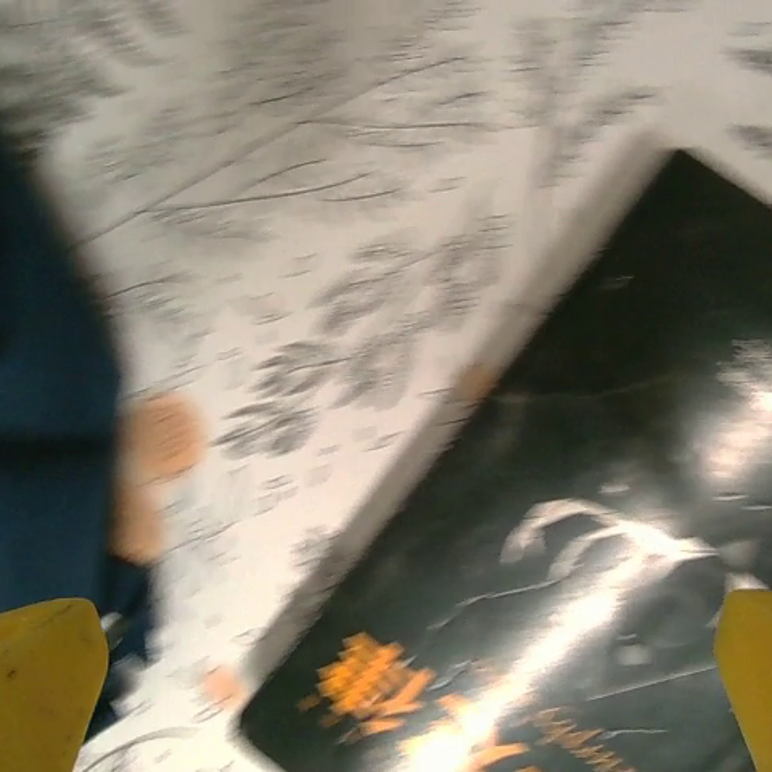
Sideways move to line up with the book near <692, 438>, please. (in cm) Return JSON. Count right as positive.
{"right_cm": 7.0}
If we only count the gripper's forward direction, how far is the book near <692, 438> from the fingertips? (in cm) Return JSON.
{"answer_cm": 6.3}
